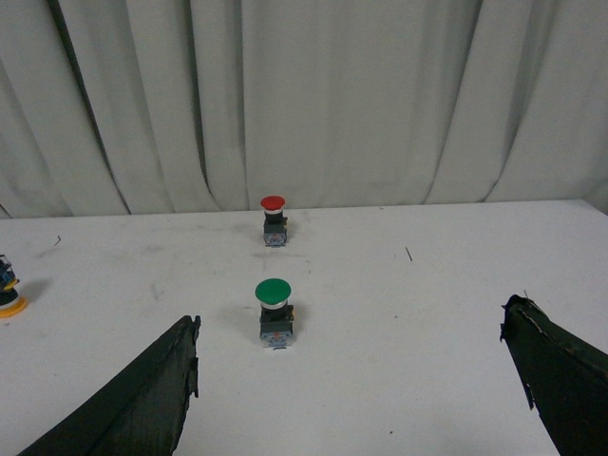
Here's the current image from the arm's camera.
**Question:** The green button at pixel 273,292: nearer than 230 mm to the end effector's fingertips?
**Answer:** no

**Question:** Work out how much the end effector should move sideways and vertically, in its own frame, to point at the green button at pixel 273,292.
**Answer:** left 43 mm; down 185 mm

